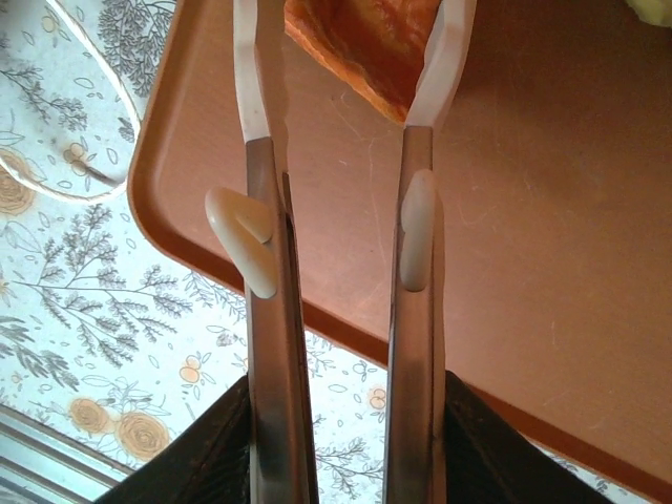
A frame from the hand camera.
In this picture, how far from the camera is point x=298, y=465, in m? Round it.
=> 0.07 m.
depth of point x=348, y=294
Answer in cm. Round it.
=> 22 cm.
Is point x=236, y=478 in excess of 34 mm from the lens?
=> Yes.
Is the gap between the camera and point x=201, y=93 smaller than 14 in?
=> Yes.
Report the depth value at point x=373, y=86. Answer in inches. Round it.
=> 6 in.
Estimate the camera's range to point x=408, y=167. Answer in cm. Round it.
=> 9 cm.
